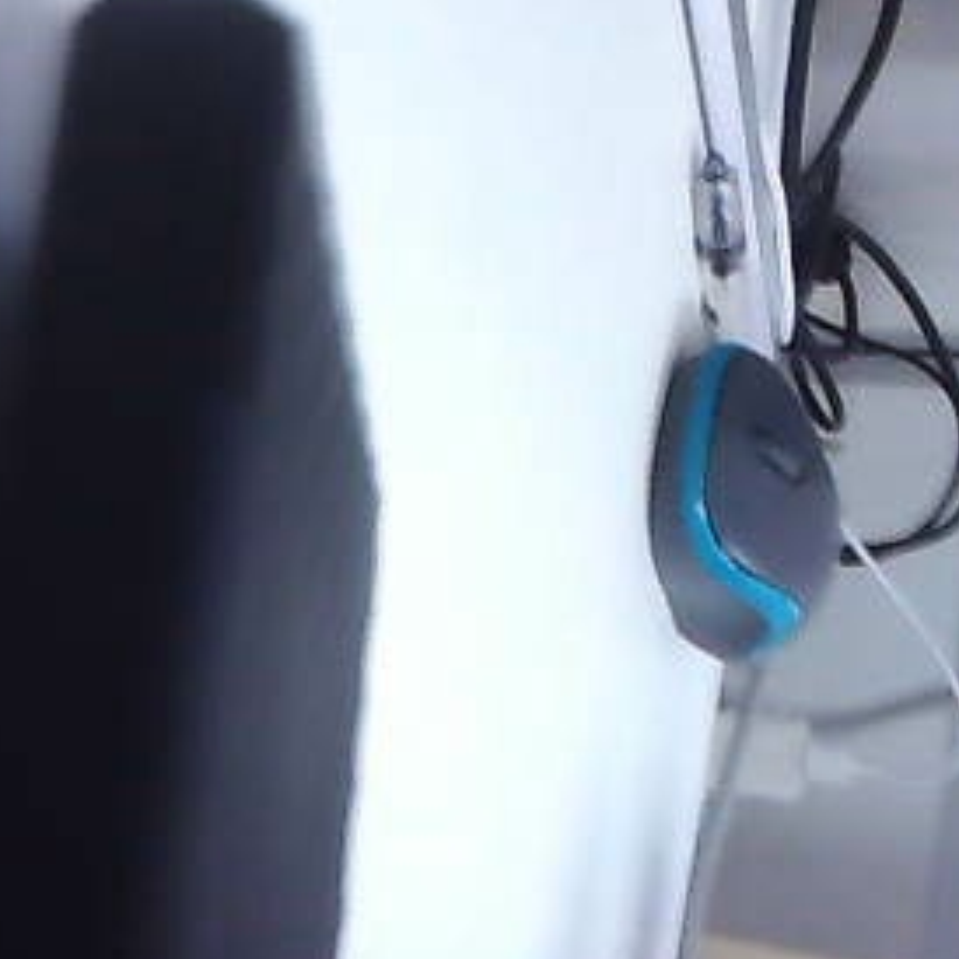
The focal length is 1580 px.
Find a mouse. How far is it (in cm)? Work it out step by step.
Location: (743, 505)
Edge pixels: (715, 348), (765, 649)
Apparent span = sqrt((765 - 715)^2 + (649 - 348)^2) = 305 px
Actual span ≈ 8.0 cm
Depth = focal length * actual span / apparent span = 1580 * 8.0 / 305 = 41.4 cm
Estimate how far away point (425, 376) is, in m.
0.221
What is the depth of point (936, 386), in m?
0.772
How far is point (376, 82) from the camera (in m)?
0.196
